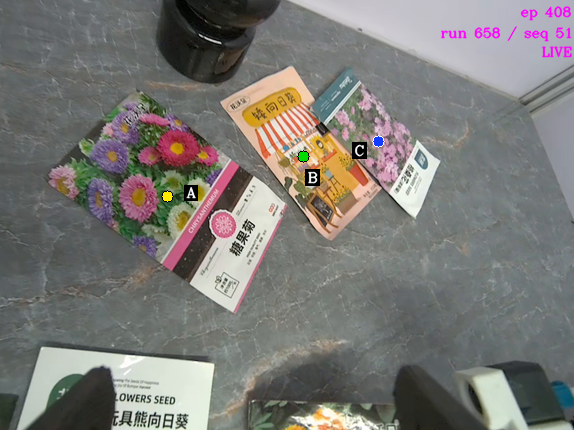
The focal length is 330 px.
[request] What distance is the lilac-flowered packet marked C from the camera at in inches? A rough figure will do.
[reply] 16 inches
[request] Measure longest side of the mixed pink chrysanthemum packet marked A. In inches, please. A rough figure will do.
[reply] 7 inches
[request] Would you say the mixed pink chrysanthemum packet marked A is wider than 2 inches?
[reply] yes
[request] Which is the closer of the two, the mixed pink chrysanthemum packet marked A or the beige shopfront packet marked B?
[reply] the mixed pink chrysanthemum packet
